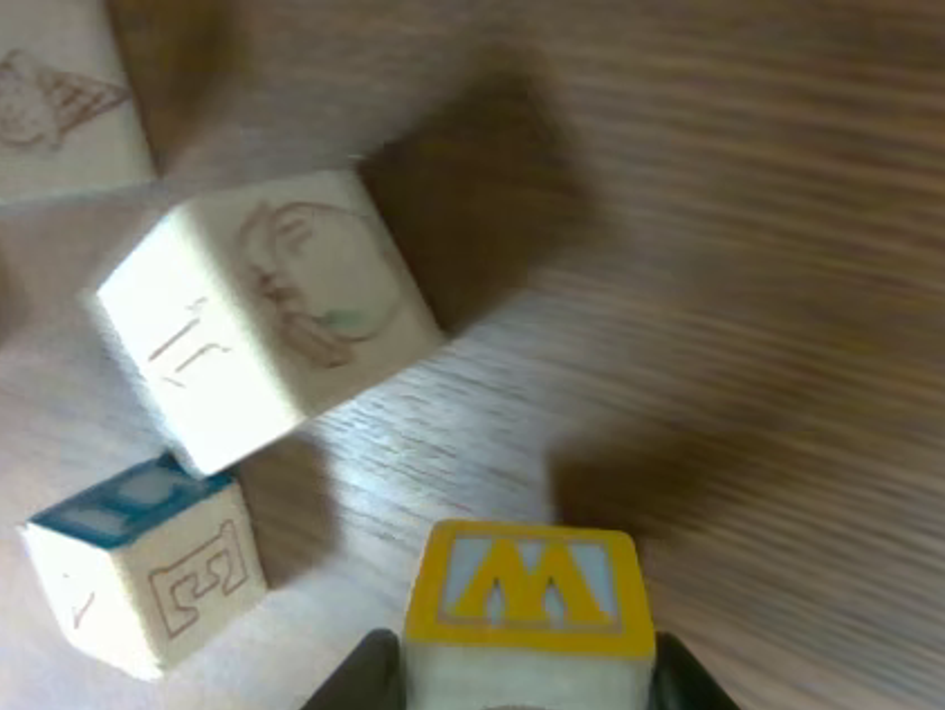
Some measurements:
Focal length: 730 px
What would you say the width of the Z-marked block near (140, 549) is, in inches?
Answer:
roughly 1.7in
So how far away from us is the Z-marked block near (140, 549) in this picture, in inches?
Answer:
roughly 5.3in
